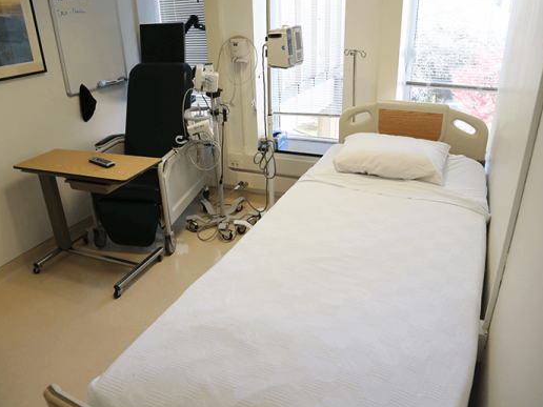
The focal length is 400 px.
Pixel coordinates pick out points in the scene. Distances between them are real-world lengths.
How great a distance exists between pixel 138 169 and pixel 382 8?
1.97 metres

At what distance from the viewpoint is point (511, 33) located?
7.27ft

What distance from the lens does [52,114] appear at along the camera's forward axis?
2899 mm

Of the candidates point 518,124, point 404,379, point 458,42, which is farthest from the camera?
point 458,42

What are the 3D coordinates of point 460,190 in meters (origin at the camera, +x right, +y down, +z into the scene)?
(1.03, -0.07, 2.24)

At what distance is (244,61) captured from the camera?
11.1 feet

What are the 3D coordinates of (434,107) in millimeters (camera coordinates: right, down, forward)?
(1052, -620, 2655)

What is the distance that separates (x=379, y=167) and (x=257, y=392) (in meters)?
1.65

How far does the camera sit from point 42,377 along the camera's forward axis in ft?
6.37

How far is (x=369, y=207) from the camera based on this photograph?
2.12m

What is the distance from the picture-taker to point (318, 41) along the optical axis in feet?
10.7

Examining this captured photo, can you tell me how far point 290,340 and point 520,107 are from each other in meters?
1.11

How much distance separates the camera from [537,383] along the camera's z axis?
71 centimetres

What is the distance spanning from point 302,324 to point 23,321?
1.85 m

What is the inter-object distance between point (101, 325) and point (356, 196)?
1.61 metres

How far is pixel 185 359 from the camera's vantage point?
1212 mm

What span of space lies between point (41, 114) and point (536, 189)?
9.75 ft

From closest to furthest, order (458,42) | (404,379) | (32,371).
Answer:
(404,379)
(32,371)
(458,42)

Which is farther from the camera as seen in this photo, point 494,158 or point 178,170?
point 178,170

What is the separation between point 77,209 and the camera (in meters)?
3.20

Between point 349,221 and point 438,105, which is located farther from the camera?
point 438,105

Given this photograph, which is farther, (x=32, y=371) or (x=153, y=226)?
(x=153, y=226)

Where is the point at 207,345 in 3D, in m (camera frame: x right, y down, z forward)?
(-0.20, 0.45, 1.26)
